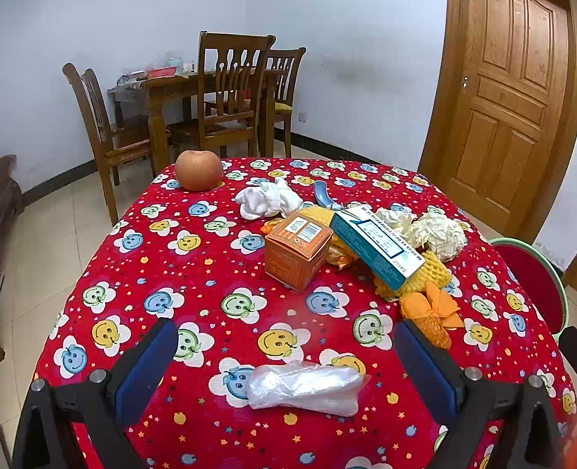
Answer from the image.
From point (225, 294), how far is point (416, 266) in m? 0.17
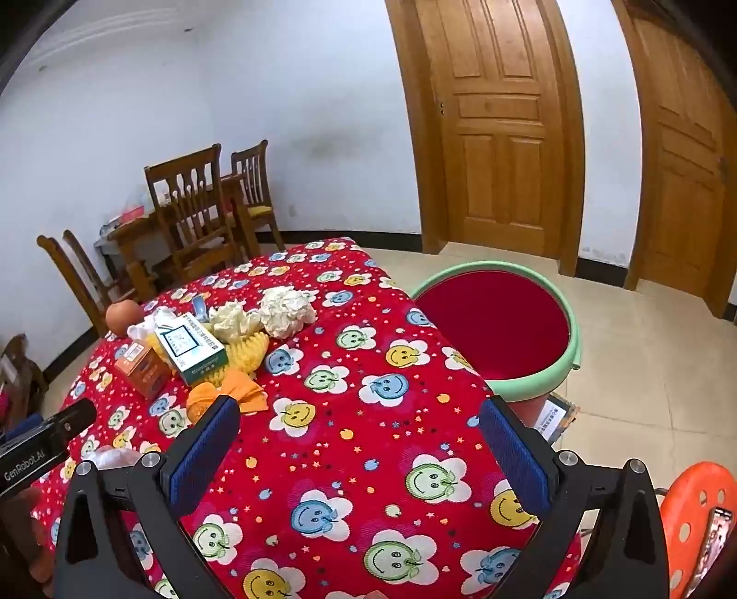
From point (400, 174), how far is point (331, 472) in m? 1.74
